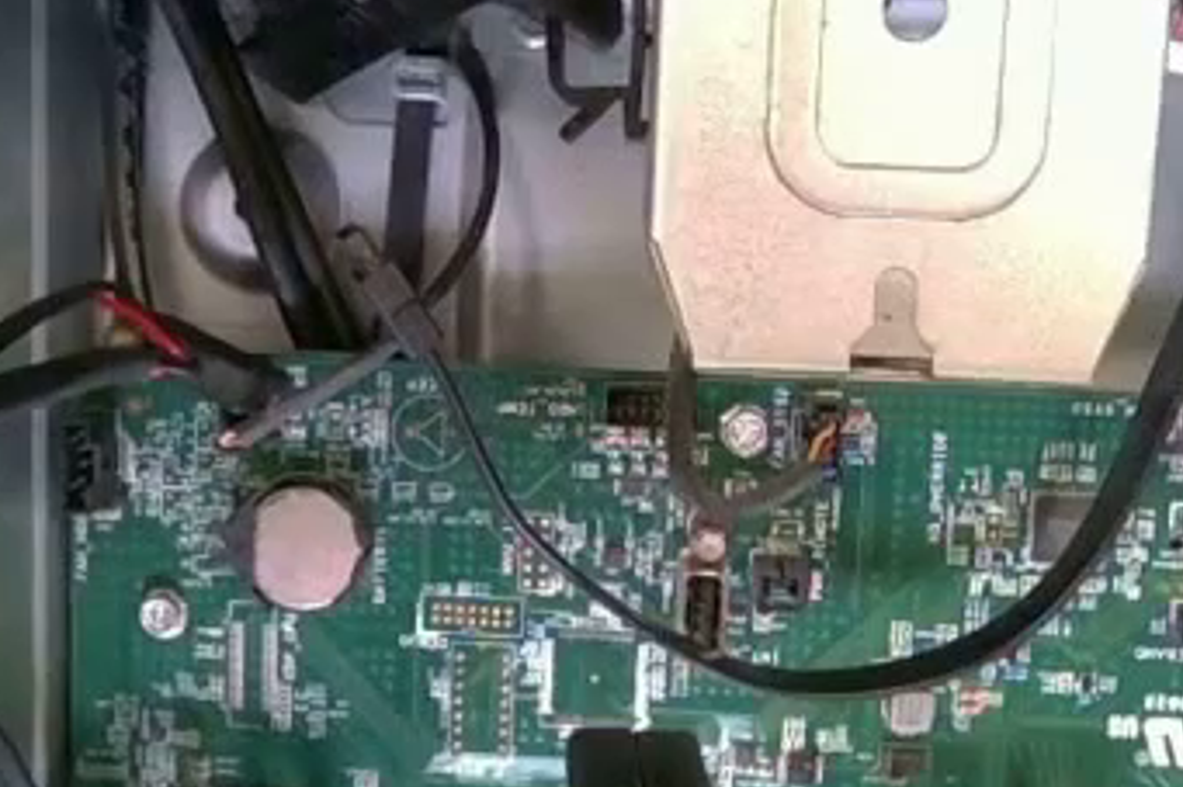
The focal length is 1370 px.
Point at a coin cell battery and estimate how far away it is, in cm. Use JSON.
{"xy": [303, 542], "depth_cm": 22.2}
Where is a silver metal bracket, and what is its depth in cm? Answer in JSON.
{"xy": [910, 1], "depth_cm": 12.9}
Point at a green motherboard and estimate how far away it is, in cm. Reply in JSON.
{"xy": [810, 556], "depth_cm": 22.1}
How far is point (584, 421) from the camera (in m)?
0.22
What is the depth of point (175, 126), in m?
0.24
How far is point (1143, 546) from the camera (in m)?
0.22
